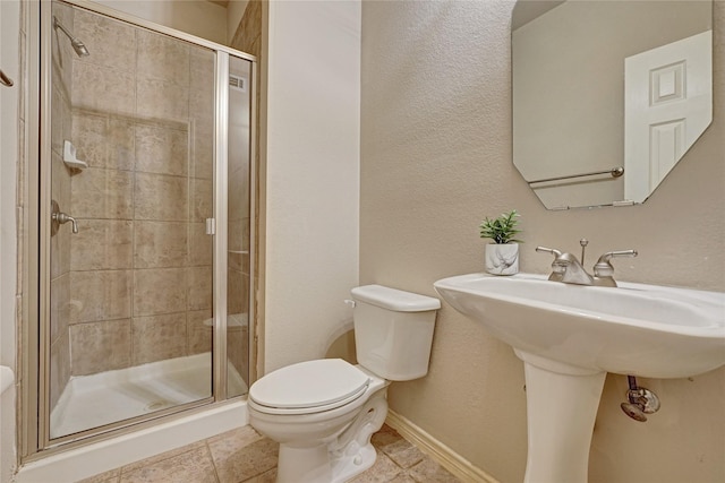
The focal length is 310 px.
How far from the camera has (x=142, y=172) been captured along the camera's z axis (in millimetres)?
1913

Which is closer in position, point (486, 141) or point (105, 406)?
point (486, 141)

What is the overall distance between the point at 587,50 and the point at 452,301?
0.86m

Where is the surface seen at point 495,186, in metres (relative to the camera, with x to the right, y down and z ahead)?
(0.48, -0.20, 1.14)

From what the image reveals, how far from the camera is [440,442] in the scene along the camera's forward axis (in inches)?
52.5

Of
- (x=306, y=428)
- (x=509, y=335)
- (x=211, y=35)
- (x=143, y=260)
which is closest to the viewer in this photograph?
(x=509, y=335)

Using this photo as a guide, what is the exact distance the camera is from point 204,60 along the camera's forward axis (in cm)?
161

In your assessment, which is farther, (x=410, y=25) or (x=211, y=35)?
(x=211, y=35)

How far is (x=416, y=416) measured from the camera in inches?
57.6

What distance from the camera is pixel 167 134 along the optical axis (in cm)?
187

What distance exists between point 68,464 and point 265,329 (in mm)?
841

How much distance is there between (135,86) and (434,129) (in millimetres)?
1799

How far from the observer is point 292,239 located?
5.21 ft

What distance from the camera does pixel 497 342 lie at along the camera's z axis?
1122 millimetres

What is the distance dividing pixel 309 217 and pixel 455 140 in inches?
31.5

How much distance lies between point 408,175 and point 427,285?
0.52 meters

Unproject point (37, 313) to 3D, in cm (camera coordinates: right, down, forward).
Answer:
(-122, 27, 119)

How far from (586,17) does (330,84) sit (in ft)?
3.77

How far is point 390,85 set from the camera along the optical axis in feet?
5.24

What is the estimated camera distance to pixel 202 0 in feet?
7.51

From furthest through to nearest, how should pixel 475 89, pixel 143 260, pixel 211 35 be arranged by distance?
pixel 211 35, pixel 143 260, pixel 475 89

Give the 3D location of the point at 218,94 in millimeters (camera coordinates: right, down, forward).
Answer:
(-749, -764, 1632)
